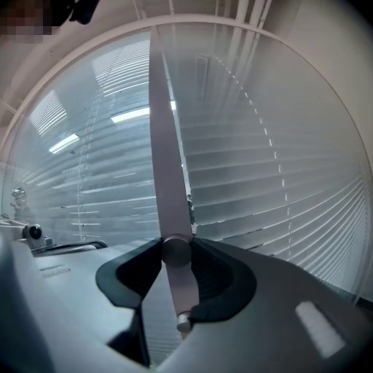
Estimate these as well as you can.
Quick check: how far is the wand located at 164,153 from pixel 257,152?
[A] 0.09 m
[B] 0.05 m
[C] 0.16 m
C
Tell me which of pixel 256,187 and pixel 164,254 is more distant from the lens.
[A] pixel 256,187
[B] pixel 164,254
A
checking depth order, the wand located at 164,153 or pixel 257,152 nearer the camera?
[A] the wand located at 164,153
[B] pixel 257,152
A
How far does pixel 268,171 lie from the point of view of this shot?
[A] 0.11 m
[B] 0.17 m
B
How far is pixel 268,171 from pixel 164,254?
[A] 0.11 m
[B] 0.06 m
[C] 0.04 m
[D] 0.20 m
D
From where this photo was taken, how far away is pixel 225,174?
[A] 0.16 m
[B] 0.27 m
A
